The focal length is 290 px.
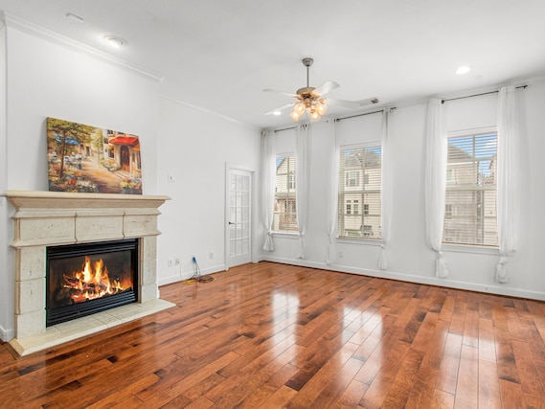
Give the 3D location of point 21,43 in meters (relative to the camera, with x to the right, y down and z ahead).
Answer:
(-2.51, -1.62, 3.05)

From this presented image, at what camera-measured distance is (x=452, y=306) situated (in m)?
3.88

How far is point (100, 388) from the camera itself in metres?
2.21

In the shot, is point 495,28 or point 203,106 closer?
point 495,28

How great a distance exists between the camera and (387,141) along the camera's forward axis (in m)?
5.26

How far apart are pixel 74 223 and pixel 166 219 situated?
1.68 metres

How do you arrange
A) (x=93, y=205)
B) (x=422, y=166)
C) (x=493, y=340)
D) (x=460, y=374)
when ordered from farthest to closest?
(x=422, y=166)
(x=93, y=205)
(x=493, y=340)
(x=460, y=374)

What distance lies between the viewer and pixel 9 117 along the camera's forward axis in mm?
2970

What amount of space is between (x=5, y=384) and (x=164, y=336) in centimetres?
118

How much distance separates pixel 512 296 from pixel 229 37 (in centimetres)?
522

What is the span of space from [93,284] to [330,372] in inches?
116

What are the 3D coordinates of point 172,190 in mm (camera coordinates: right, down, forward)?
(-1688, -246, 5073)

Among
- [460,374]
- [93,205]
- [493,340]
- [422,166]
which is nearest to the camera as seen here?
[460,374]

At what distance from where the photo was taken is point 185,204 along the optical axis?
208 inches

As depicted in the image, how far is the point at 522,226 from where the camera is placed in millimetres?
4136

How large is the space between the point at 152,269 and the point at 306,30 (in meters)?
3.53

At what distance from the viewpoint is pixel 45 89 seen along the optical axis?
10.5ft

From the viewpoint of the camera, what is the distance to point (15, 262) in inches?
117

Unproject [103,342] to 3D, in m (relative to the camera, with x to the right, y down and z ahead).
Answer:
(-1.64, 1.35, 2.94)

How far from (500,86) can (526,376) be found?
3955 mm

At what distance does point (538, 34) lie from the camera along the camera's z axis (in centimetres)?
303

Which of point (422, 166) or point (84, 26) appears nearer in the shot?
point (84, 26)

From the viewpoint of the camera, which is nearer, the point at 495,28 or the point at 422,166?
the point at 495,28
